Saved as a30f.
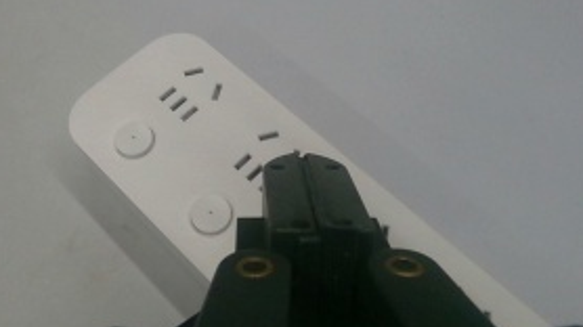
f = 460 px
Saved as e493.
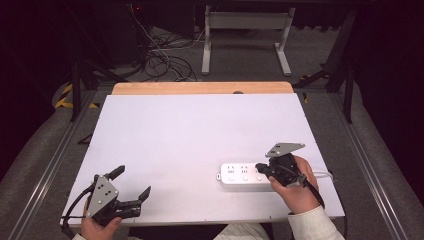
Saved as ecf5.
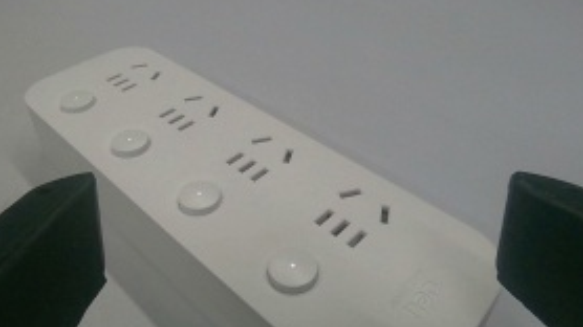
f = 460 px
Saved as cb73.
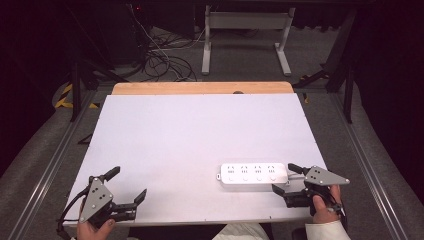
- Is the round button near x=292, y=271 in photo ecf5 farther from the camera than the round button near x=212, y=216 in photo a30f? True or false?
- False
